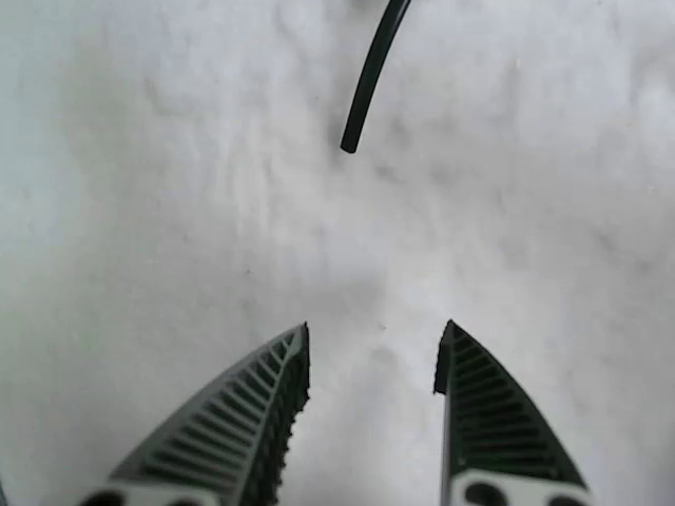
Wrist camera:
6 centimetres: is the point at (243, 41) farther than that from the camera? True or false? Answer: True
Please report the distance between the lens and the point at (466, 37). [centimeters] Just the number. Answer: 12.8
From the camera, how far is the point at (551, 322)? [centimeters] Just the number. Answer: 13.4
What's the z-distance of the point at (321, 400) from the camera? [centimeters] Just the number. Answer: 14.8
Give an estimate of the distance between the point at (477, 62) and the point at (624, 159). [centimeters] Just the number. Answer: 4.6
